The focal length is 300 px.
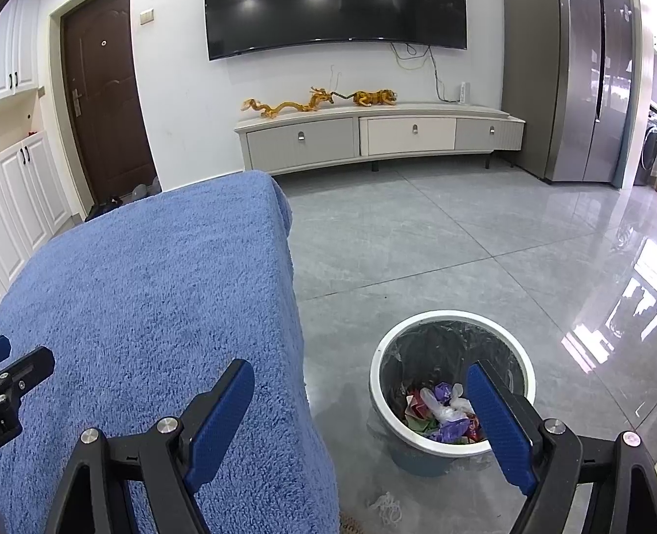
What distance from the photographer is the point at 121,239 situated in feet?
1.231

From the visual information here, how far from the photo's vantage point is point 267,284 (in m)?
0.259

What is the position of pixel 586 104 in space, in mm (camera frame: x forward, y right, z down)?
(1188, 1616, -1106)

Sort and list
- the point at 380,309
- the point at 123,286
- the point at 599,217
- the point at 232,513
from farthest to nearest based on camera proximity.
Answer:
the point at 599,217, the point at 380,309, the point at 123,286, the point at 232,513

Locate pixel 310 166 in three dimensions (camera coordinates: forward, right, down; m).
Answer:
(1.565, -0.103, -0.542)

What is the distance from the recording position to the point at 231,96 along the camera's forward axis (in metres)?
1.490

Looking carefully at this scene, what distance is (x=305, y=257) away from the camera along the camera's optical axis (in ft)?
3.630

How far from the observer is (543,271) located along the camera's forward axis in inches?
35.54

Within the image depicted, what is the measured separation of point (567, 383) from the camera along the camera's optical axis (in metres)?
0.549

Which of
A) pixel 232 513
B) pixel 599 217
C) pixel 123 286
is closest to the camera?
pixel 232 513

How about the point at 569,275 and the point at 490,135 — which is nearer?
the point at 569,275

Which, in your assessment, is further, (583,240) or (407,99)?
(407,99)

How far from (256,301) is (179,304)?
0.251ft

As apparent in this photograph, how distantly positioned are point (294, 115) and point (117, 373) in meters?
1.544

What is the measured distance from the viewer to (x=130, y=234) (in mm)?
382

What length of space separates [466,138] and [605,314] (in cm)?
132.6

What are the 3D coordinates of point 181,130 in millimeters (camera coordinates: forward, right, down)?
(1544, -904, -824)

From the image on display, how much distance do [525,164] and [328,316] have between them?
1.830 meters

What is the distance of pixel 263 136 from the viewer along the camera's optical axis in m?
1.407

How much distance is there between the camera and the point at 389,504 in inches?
16.96

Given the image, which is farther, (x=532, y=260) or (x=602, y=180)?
(x=602, y=180)

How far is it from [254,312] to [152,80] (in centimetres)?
185.7

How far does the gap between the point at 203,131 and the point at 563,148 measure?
2231 mm
